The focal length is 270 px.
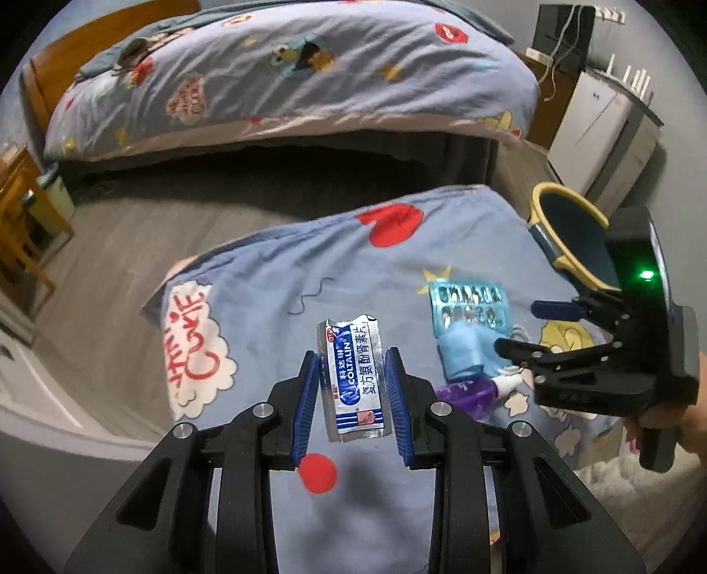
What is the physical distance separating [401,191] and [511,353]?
656 mm

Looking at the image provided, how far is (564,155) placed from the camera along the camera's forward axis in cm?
79.8

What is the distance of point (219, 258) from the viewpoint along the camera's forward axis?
290 millimetres

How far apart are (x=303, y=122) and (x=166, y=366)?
523mm

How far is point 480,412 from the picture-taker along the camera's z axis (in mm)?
225

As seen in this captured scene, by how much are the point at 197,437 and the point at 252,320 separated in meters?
0.207

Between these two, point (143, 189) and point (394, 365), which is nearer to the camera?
point (394, 365)

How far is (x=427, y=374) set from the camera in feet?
0.811

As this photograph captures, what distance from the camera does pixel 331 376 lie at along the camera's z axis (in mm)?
119

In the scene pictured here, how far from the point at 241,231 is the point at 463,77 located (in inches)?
24.09

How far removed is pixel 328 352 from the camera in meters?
0.123

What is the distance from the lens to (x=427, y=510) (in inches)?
6.85

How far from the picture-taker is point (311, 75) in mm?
439

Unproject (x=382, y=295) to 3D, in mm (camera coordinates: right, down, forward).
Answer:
(31, 4, 290)

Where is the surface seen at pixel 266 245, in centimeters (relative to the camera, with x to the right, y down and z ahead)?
(-10.0, -5.3, 29.9)

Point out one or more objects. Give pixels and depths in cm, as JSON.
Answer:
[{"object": "blue cartoon bedcover", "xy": [275, 274], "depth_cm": 28.5}, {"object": "mask", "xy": [465, 353], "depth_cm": 22.7}]

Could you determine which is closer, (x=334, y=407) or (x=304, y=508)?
(x=334, y=407)

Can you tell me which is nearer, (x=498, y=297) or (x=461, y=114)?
(x=498, y=297)
